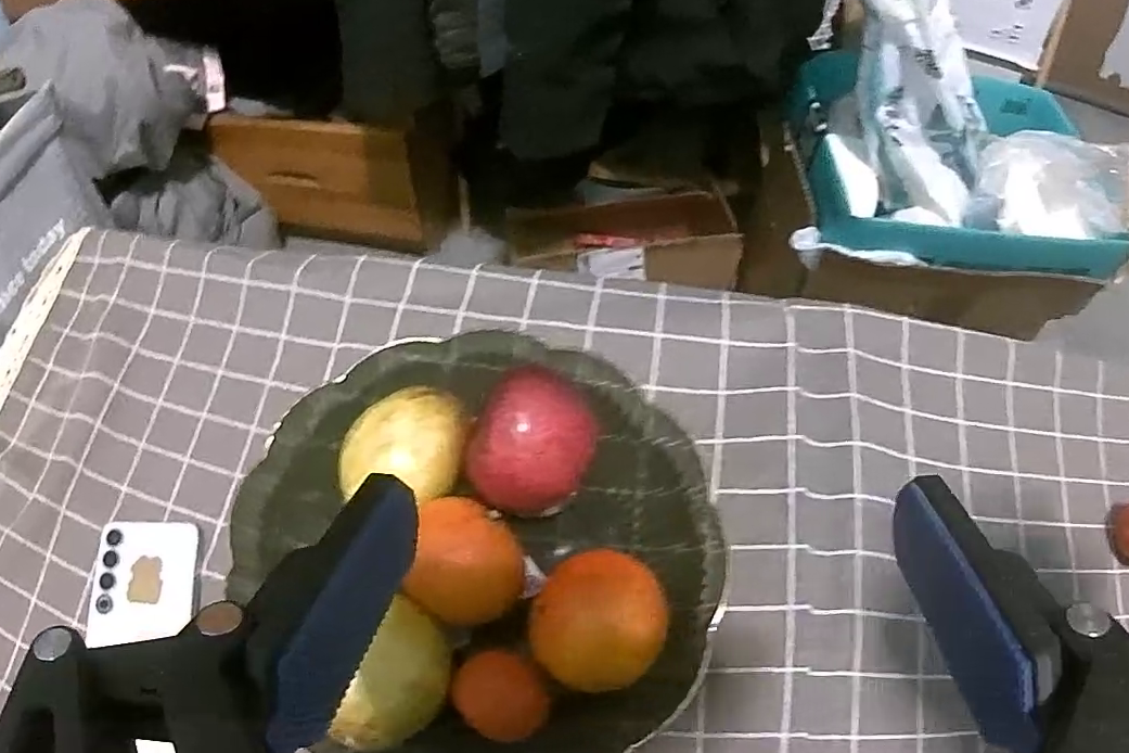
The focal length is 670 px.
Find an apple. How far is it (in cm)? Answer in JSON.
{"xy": [533, 444], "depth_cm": 29.5}
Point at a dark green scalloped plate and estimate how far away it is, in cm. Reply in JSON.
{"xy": [641, 502], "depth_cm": 33.0}
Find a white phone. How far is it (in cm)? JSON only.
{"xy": [146, 561], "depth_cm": 27.3}
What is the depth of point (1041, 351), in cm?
40.4
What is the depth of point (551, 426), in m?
0.299
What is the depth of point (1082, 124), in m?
1.450
